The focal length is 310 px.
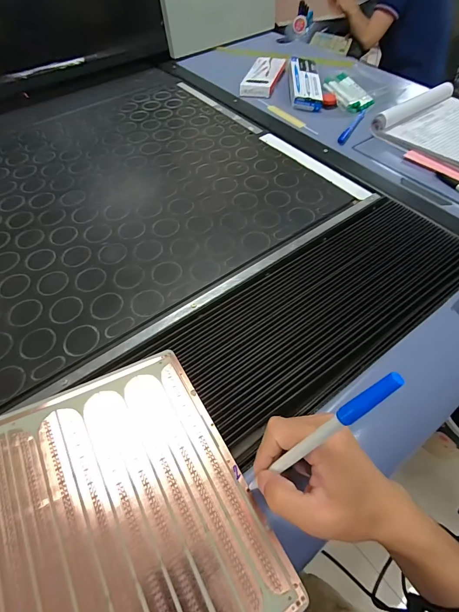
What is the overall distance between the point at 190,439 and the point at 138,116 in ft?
2.298

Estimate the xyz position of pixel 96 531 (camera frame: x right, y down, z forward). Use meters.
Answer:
(-0.103, 0.174, 0.240)

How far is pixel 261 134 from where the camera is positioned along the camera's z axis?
0.626 meters

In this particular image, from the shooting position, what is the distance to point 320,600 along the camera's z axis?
1.304 ft

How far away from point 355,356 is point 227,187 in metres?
0.345

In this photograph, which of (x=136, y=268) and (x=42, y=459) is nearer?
(x=42, y=459)

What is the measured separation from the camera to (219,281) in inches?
16.13

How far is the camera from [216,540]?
0.249m

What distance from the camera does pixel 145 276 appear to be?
42.5cm

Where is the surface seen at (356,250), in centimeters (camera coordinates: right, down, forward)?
(17.8, -7.9, 43.8)

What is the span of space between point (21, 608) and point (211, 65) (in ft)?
3.475

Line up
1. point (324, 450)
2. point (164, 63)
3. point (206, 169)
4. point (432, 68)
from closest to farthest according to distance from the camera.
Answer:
point (324, 450)
point (206, 169)
point (164, 63)
point (432, 68)

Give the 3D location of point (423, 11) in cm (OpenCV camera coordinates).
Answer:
(76.0, -115.2, 121.9)

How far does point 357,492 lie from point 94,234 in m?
0.462

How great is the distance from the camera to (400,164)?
1.785 feet

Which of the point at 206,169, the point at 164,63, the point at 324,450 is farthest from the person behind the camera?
the point at 164,63

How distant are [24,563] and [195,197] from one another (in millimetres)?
472

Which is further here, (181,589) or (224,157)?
(224,157)

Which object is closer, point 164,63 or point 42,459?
point 42,459

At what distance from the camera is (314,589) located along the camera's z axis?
16.03 inches

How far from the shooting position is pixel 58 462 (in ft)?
0.866

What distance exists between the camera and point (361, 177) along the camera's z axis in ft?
1.762

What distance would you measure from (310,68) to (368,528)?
91.0 centimetres
